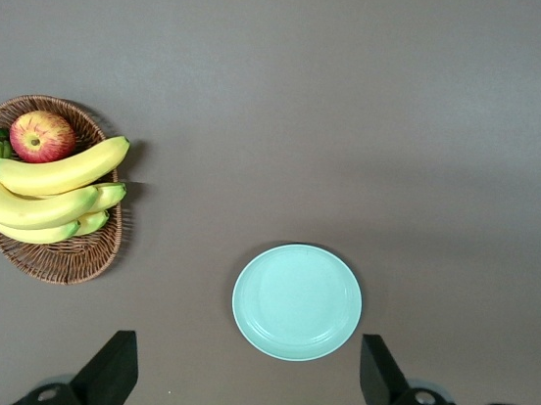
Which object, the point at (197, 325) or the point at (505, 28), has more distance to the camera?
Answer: point at (197, 325)
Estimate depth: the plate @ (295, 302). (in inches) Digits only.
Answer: 23.7
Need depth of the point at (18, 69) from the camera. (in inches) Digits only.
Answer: 21.5
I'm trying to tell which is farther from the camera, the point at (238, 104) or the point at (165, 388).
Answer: point at (165, 388)
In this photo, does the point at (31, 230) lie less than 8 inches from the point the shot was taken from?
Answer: no
